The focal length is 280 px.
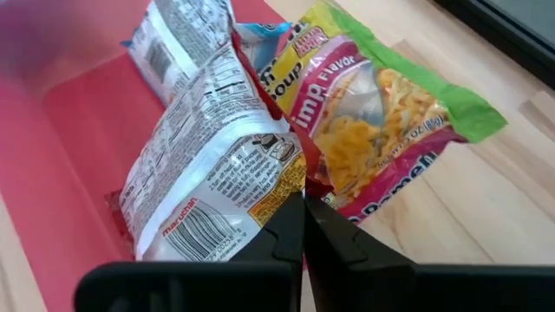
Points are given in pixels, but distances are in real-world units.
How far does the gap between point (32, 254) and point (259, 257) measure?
0.203 metres

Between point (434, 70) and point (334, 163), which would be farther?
point (434, 70)

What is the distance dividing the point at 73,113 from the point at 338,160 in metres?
0.224

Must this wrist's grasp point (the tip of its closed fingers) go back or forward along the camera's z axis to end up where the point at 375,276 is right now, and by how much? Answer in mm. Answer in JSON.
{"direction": "back", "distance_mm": 63}

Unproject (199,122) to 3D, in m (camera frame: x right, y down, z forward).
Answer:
(-0.031, -0.014, 0.115)

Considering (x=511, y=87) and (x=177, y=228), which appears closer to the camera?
(x=177, y=228)

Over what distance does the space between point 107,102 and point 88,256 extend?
0.404ft

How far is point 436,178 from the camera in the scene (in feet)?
0.715

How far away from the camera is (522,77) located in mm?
265

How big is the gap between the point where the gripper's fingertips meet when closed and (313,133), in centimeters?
3.6

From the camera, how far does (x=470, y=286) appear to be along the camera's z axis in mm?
36

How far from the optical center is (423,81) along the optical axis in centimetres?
11.8

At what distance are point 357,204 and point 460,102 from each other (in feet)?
0.188

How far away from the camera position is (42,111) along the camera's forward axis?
0.229 m

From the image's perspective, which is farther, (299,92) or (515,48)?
(515,48)

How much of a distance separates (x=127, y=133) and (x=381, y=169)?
19.5 cm

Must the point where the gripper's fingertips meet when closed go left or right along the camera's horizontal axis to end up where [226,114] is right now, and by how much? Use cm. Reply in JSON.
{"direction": "left", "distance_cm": 3.0}

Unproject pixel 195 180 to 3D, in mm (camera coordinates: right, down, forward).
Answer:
(-31, 9, 108)

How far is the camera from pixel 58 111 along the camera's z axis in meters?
0.229

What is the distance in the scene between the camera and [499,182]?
0.218 meters

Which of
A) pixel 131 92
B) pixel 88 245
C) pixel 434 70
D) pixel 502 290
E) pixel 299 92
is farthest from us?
pixel 434 70

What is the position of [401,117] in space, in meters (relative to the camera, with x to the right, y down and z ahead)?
(0.050, -0.016, 0.112)

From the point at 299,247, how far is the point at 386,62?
99 mm

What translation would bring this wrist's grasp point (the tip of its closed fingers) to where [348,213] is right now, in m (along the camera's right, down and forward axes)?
(0.019, 0.005, 0.007)

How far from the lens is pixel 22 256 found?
0.183 metres

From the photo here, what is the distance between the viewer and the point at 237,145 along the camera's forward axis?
0.341 feet

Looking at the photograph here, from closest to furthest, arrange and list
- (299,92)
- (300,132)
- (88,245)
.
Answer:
(300,132)
(299,92)
(88,245)
